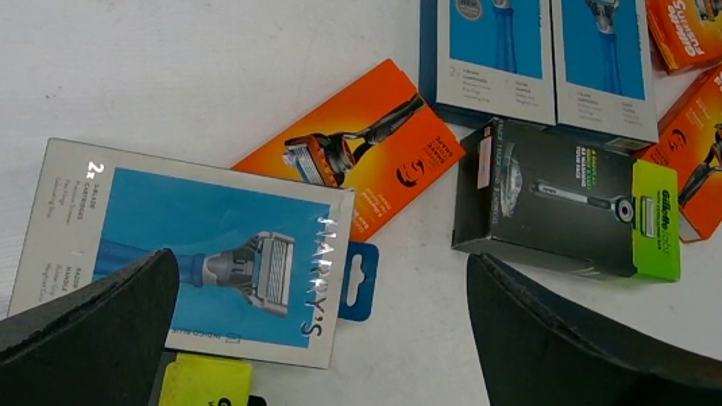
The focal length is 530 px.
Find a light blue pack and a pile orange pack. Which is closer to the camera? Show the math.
Light blue pack: pixel (486, 66), depth ≈ 43.8 cm
Pile orange pack: pixel (709, 15), depth ≈ 55.7 cm
Compare the depths: 43.8 < 55.7
Closer: light blue pack
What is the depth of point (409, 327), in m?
0.404
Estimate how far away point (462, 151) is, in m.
0.423
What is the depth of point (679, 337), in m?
0.479
